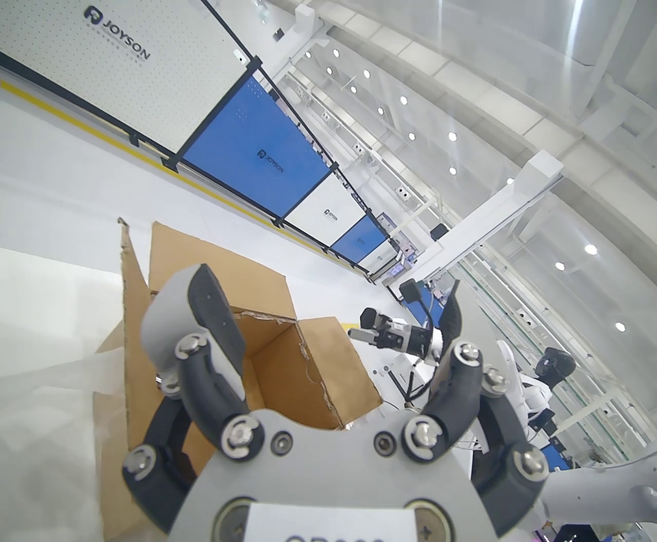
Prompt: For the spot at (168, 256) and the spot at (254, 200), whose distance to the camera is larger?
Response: spot at (254, 200)

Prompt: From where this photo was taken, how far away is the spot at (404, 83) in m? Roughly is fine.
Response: 6.6

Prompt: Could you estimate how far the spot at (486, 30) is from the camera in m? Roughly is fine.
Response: 4.5

